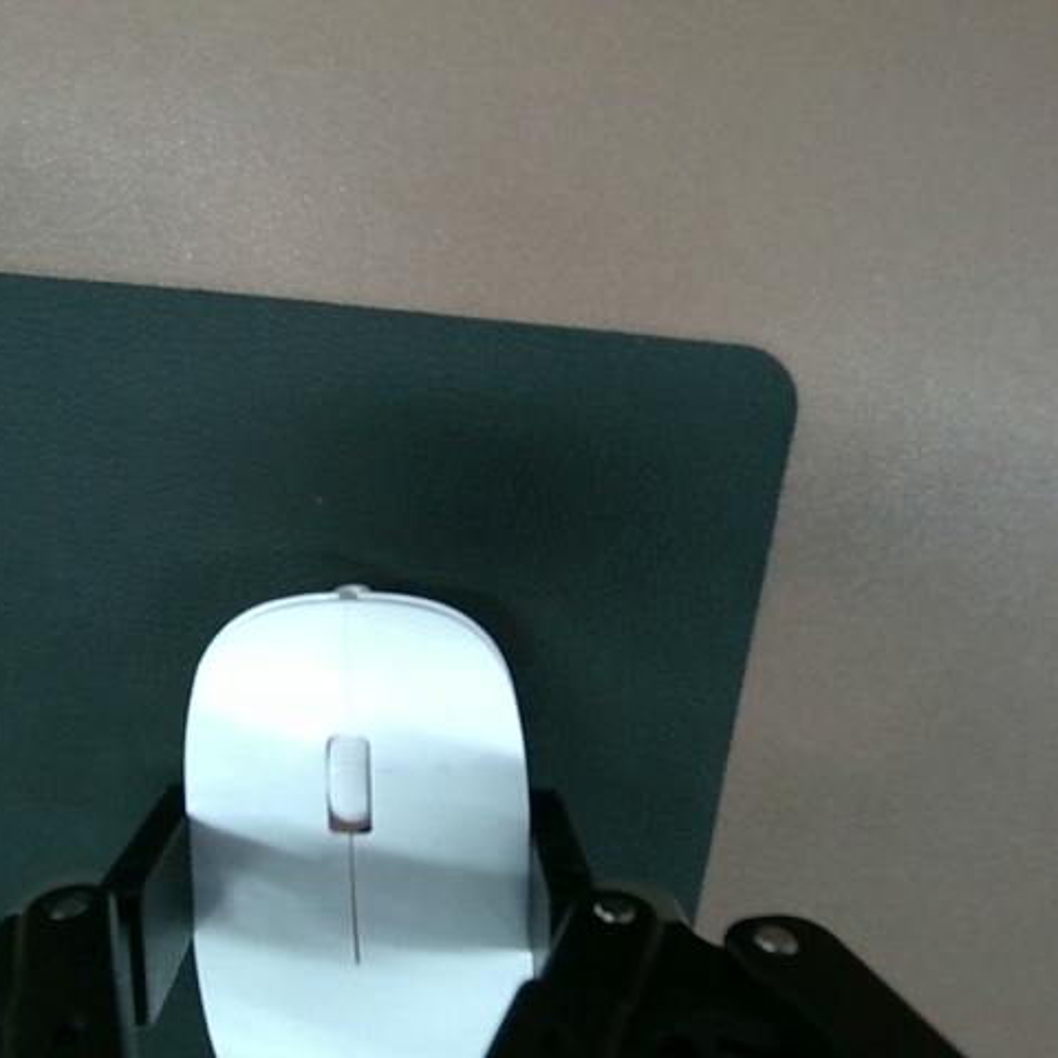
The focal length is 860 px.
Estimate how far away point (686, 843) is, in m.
0.17
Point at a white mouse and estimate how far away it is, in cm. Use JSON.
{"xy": [358, 765], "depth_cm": 13.5}
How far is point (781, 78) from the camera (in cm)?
14.3
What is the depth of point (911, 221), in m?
0.15
